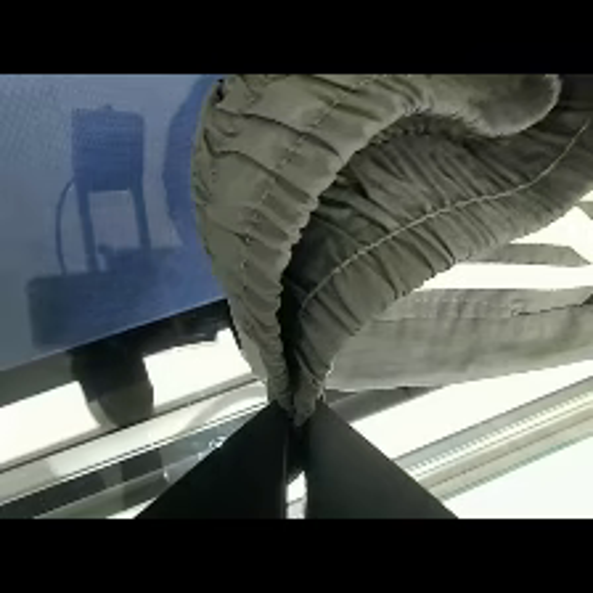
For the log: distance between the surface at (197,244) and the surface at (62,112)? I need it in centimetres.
Somewhere around 6.1 centimeters.
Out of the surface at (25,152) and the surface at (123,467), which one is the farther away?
I think the surface at (123,467).
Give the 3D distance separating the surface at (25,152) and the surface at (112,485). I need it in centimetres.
I get 12.8 centimeters.
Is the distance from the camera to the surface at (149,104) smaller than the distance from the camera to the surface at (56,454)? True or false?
true
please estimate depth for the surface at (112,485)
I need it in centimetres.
Looks like 24.7 centimeters.
